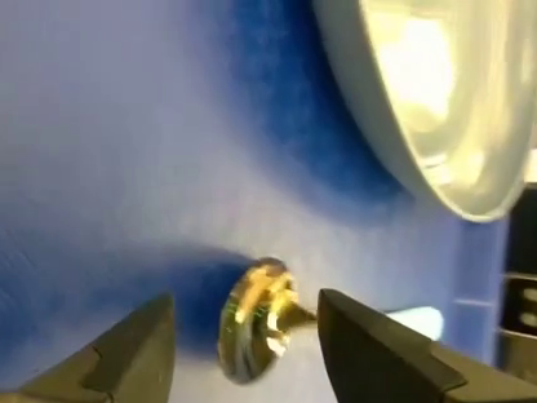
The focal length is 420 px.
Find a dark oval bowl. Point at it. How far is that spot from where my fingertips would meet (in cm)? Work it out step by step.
Where the fingertips would meet: at (246, 310), depth ≈ 11.0 cm
Dark oval bowl: at (254, 324), depth ≈ 13.0 cm
Forward = object depth − fingertip depth = 13.0 − 11.0 = 2.0 cm
Right of the fingertips ≈ 0.5 cm
Down from the fingertips ≈ 0.8 cm
Distance = √(forward² + right² + down²) = √(2.0² + 0.5² + 0.8²) = 2.2 cm
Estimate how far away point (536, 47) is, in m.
0.27
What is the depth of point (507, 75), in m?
0.27
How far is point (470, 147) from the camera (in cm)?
24.8
